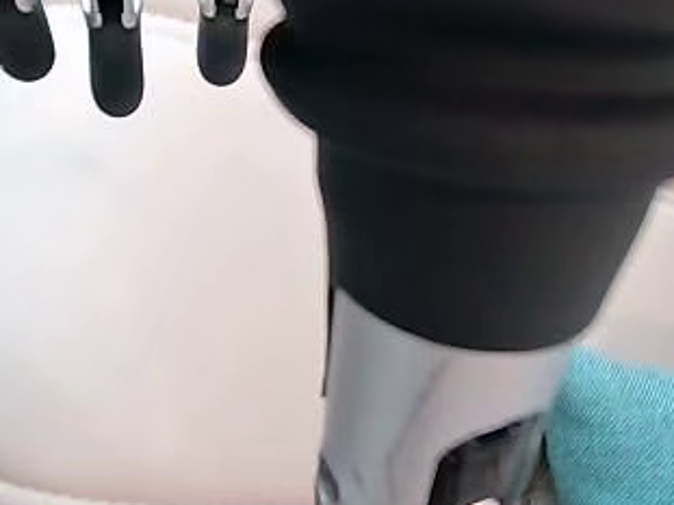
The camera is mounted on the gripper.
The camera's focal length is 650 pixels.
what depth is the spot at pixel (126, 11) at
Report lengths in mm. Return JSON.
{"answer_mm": 154}
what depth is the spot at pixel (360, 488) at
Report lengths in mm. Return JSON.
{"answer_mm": 80}
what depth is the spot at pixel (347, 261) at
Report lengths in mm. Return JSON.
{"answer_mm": 68}
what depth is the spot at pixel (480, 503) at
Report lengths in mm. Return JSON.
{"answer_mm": 79}
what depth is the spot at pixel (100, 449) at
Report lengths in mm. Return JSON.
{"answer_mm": 223}
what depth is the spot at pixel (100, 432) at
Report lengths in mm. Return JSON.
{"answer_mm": 223}
